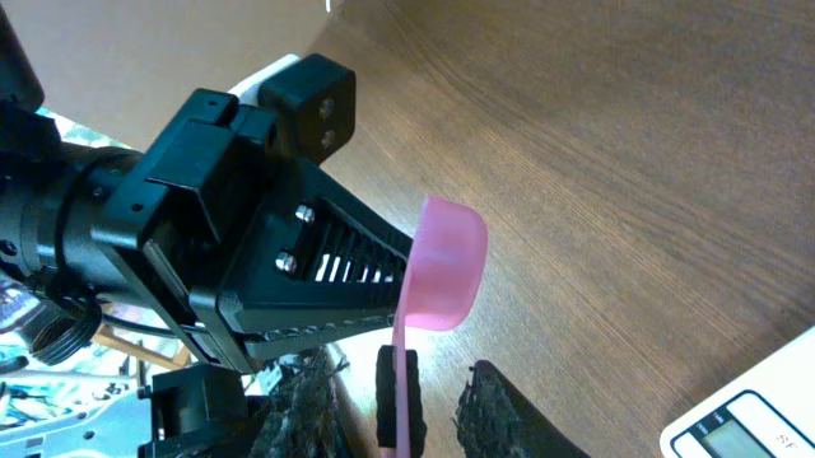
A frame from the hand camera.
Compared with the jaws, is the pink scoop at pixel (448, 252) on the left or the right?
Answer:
Right
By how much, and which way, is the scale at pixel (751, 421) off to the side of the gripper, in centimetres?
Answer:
18 centimetres right
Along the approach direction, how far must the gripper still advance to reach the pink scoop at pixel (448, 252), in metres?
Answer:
0.04 metres
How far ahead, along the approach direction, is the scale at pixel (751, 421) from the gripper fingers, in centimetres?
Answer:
8 centimetres
